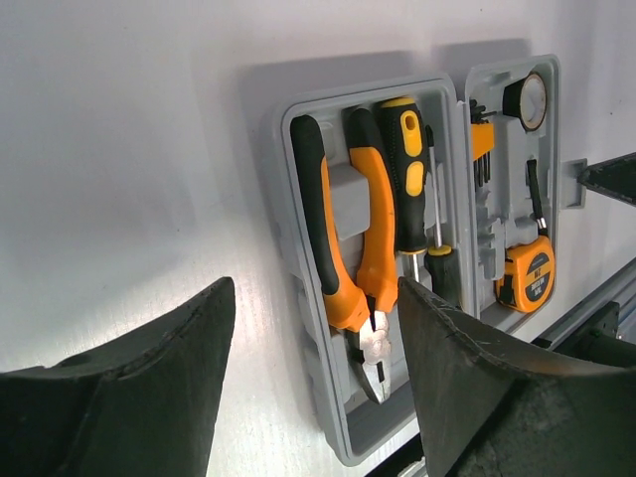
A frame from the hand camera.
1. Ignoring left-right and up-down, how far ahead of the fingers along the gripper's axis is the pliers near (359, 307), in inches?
0.7 inches more.
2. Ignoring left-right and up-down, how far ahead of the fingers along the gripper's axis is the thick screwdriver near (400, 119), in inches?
3.5 inches more.
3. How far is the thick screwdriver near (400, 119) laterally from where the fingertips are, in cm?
4.3 centimeters to the right or so.
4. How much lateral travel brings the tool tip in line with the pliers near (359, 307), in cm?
It comes to 2.2 centimeters to the right.
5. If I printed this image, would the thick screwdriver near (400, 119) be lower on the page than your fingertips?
No.
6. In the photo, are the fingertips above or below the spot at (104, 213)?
In the photo, the fingertips are below the spot at (104, 213).
